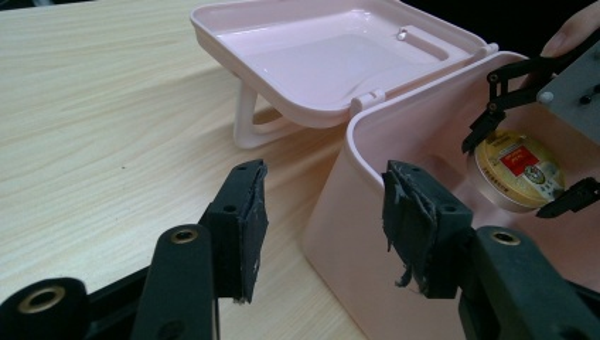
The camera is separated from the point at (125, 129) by 27.6 cm.
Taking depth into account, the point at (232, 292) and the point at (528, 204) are 24.6 cm apart.
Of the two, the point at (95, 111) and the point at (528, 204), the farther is the point at (95, 111).
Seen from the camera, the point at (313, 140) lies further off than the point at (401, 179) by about 22.7 cm.
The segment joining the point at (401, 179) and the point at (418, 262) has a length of 2.5 cm.
